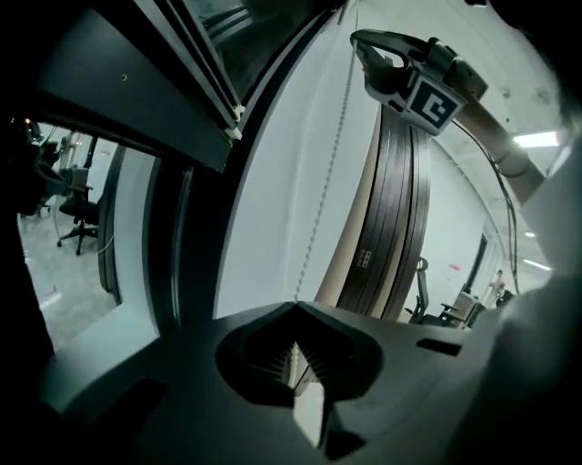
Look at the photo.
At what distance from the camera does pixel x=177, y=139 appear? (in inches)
Roughly 5 in.
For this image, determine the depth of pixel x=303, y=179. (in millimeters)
Roughly 283 mm.
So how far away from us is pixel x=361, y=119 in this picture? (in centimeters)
Roughly 26 cm.
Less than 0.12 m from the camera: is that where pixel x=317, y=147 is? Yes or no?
No.
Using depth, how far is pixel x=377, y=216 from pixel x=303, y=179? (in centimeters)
Roughly 30 cm.
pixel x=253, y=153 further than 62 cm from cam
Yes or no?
No.
